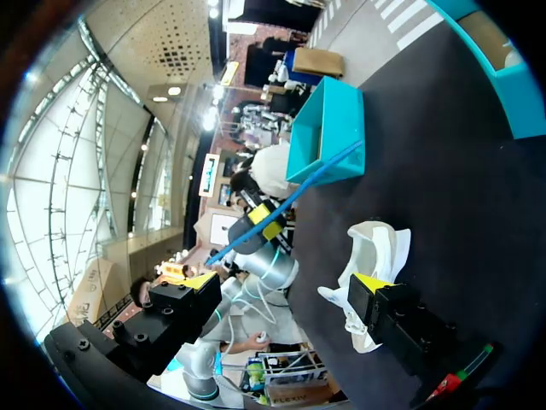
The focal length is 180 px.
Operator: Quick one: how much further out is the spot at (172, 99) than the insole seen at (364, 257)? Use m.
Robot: 4.19 m
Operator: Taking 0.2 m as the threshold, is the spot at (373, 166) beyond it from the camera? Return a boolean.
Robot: true
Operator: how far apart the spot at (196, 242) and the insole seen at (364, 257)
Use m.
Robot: 7.33 m
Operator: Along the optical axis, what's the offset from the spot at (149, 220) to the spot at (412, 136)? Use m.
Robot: -4.84 m
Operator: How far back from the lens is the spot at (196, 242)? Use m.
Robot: 6.53 m
